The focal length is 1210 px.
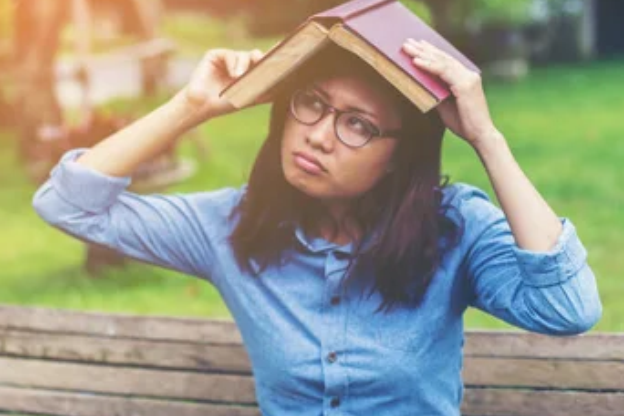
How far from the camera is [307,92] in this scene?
2547 mm

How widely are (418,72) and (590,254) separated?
4.70 metres

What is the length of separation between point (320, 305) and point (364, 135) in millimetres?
383

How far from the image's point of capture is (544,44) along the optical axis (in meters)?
21.2

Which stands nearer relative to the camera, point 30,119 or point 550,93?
point 30,119

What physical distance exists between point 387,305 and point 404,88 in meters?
0.48

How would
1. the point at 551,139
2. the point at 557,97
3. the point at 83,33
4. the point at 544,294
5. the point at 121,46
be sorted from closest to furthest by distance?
the point at 544,294, the point at 83,33, the point at 551,139, the point at 557,97, the point at 121,46

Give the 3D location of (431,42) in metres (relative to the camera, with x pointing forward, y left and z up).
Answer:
(2.48, -0.24, 0.34)

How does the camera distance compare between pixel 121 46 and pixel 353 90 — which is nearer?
pixel 353 90

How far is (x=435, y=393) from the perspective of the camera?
8.55ft

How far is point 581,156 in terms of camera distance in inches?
404

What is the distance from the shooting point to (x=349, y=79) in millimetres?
2499

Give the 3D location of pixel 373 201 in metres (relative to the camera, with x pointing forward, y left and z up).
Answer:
(2.65, -0.13, 0.01)

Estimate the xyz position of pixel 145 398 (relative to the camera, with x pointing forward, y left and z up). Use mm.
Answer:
(3268, 453, -518)

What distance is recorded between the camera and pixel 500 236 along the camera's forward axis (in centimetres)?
258

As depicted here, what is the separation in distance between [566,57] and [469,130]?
63.0 feet

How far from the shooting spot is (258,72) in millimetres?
2504

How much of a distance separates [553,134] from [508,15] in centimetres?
872

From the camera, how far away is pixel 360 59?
98.2 inches

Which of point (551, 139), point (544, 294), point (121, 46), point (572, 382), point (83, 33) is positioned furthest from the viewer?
point (121, 46)

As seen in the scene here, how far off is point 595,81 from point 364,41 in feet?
49.2

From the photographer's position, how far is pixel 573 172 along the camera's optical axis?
940 centimetres

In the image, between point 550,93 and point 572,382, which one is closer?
point 572,382
